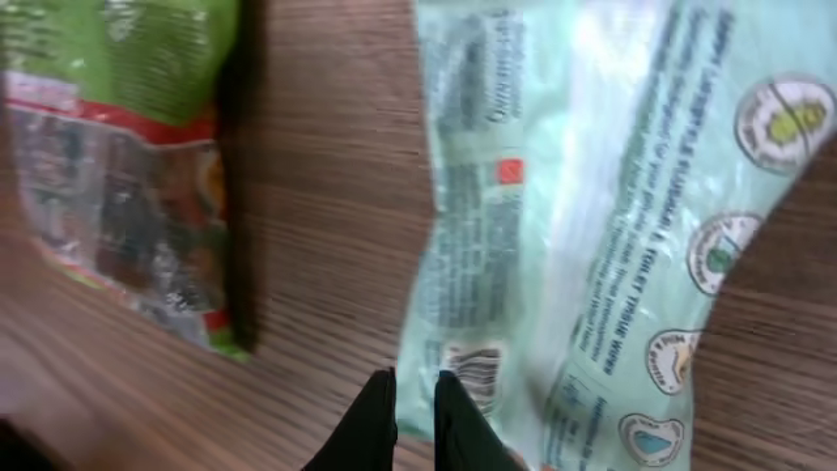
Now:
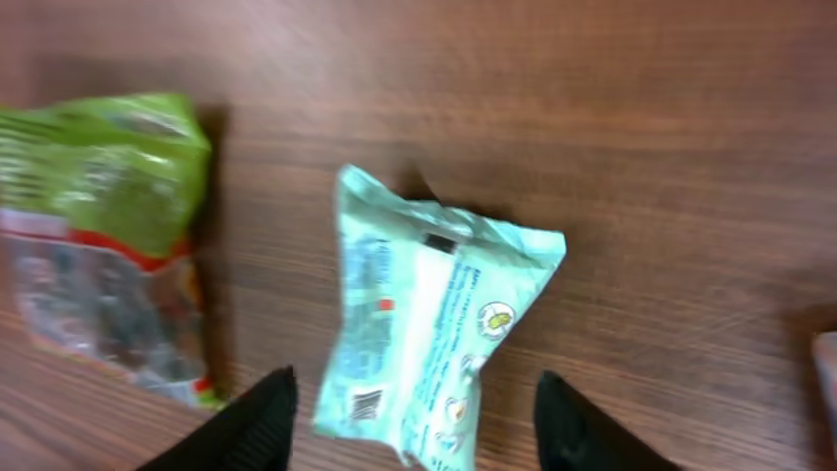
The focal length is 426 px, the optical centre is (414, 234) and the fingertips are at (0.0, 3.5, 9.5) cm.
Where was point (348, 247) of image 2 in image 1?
[435, 48]
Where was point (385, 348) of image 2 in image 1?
[507, 267]
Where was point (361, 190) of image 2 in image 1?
out of view
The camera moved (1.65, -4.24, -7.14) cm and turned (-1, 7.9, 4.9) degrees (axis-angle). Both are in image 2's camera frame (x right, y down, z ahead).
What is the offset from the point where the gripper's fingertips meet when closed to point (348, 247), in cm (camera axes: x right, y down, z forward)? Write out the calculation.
Same point in image 1: (435, 48)
Lens distortion: small
Corrected for the turn = (435, 48) rotated by (1, -7.9, -4.9) degrees = (360, 39)
Parallax in y = 39 - 247 = -208 px
Pixels from centre = 39 - 234 = -195 px
Depth = (focal length * move down - pixels from centre * move ahead) / parallax = (426 * (-4.24) - (-195) * (-7.14)) / (-208) = (-1806.24 - 1392.3) / (-208) = -3198.54 / (-208) = 15.4 cm
Right of the camera = (x - centre x) * depth / focal length = (348 - 414) * 15.4 / 426 = -2.4 cm
Down from the camera = (y - centre y) * depth / focal length = (247 - 234) * 15.4 / 426 = 0.5 cm
Offset = (right, down, depth) - fingertips = (-2.4, 0.5, 15.4) - (0.0, 3.5, 9.5) = (-2.4, -3.0, 5.9) cm
Between the fingers? no
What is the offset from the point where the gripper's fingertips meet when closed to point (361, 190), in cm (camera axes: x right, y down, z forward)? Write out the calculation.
Same point in image 1: out of view, so can't triangulate
Depth by eye: about 16.0 cm
Right of the camera = (x - centre x) * depth / focal length = (361 - 414) * 16.0 / 426 = -2.0 cm
Down from the camera = (y - centre y) * depth / focal length = (190 - 234) * 16.0 / 426 = -1.7 cm
Offset = (right, down, depth) - fingertips = (-2.0, -1.7, 16.0) - (0.0, 3.5, 9.5) = (-2.0, -5.2, 6.5) cm
Between the fingers? no
